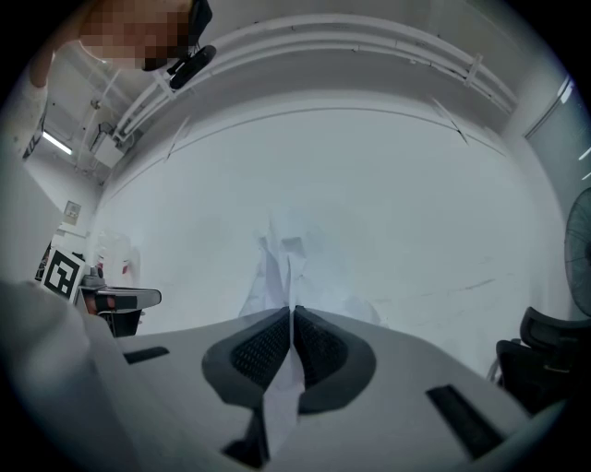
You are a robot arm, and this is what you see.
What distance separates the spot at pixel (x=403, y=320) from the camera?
36.8 cm
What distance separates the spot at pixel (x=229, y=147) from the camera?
74.1 cm
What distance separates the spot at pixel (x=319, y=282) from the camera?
43.8 cm
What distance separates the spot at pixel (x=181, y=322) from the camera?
49.2 cm
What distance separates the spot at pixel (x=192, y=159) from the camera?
79.4 cm
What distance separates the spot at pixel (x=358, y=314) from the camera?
38.6 cm
